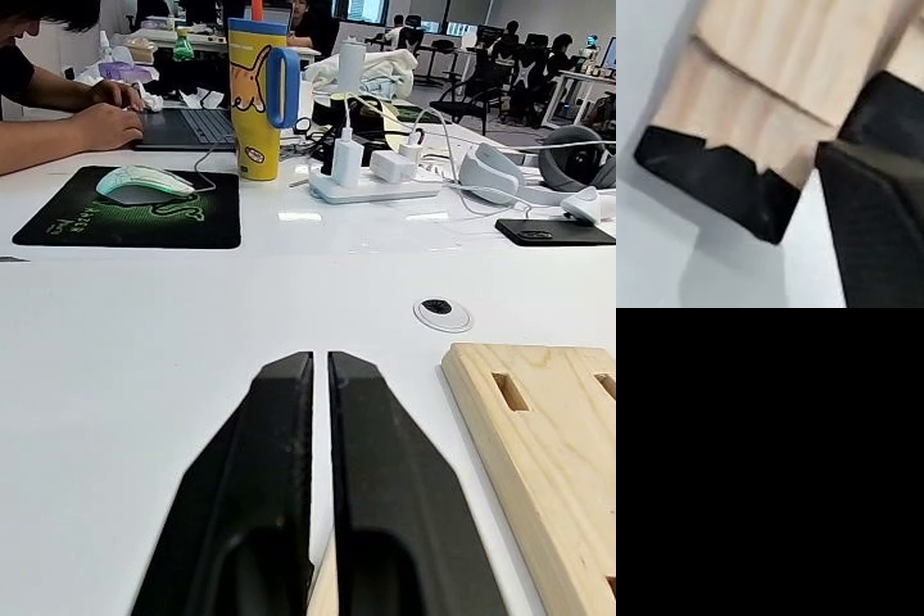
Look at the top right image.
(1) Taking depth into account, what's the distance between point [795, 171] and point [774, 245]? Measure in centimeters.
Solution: 1.7
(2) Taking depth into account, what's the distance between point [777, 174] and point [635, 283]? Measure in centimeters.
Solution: 4.1
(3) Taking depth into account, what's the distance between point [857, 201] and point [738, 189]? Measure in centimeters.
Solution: 3.0
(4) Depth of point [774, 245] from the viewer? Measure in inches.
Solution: 4.3
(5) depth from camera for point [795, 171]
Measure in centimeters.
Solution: 10.9
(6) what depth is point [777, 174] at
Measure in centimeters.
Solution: 10.8
